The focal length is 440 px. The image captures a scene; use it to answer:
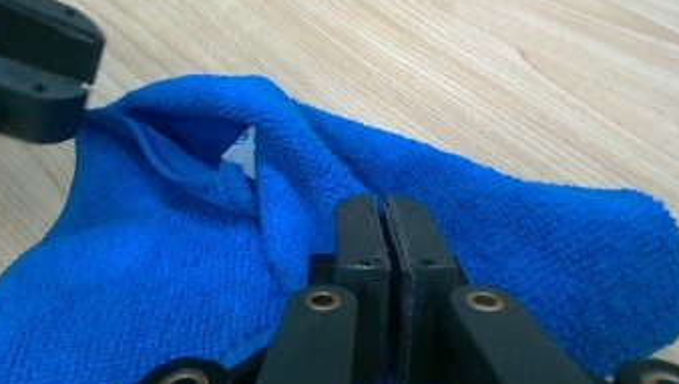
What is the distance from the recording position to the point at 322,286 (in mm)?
71

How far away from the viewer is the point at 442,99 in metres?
0.180

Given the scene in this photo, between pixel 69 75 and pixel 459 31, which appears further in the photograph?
pixel 459 31

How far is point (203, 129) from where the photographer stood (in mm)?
142

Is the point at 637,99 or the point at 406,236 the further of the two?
the point at 637,99

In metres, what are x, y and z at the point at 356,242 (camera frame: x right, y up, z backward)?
(0.003, -0.009, -0.081)

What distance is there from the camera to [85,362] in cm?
8.6

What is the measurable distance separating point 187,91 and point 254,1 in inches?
4.41

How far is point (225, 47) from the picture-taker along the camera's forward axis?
0.673 ft

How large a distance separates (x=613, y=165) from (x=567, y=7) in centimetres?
9.2

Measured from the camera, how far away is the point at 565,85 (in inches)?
7.13

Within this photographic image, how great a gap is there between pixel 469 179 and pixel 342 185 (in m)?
0.030

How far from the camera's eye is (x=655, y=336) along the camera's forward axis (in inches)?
3.55

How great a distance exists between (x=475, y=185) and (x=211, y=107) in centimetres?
7.8

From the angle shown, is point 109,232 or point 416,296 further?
point 109,232

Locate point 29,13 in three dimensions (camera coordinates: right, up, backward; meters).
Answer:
(-0.101, 0.058, -0.142)

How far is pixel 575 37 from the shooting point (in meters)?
0.196
